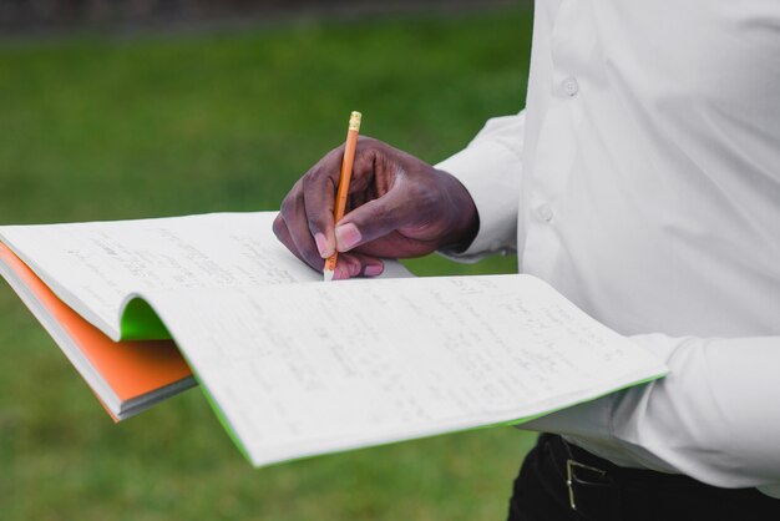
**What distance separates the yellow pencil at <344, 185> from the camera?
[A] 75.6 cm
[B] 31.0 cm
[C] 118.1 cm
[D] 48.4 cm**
C

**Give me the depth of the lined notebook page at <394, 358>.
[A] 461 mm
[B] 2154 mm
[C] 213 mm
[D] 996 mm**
D

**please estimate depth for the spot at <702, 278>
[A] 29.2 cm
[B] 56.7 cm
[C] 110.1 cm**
C

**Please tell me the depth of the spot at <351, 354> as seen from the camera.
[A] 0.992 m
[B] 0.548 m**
A

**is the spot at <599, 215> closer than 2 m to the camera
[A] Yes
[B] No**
A

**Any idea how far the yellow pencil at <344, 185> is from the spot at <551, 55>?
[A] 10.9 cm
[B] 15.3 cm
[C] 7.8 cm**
B

